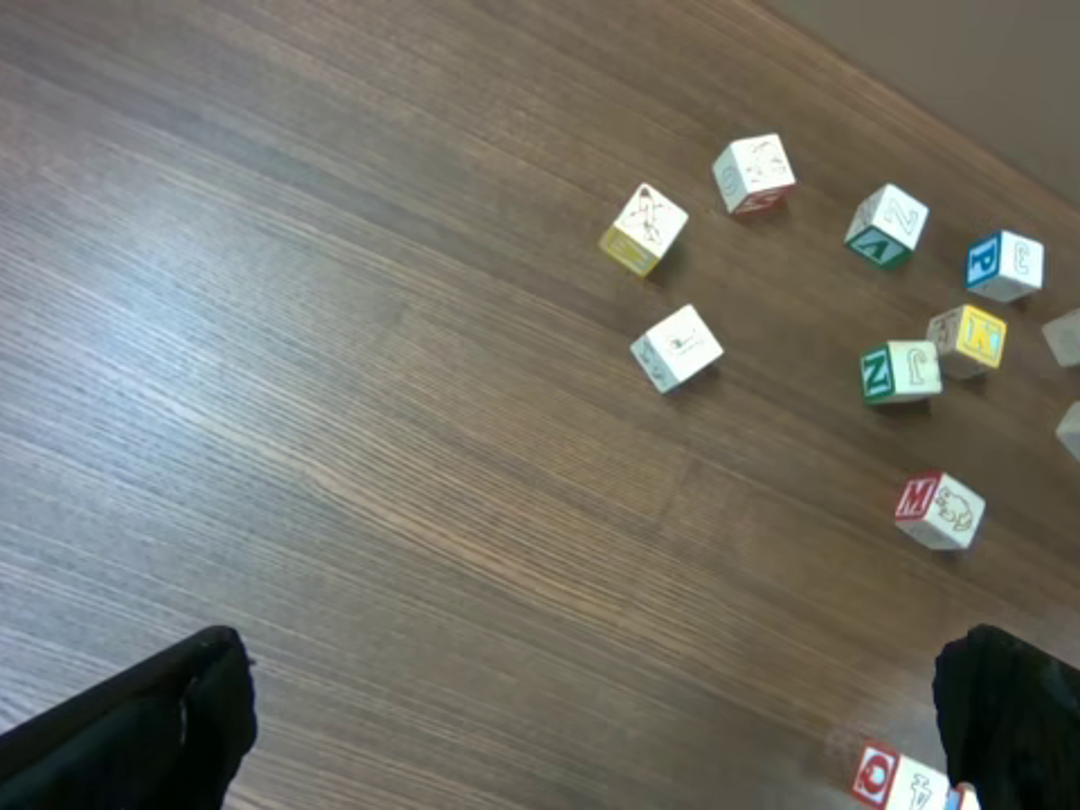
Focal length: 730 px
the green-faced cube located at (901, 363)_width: 4 centimetres
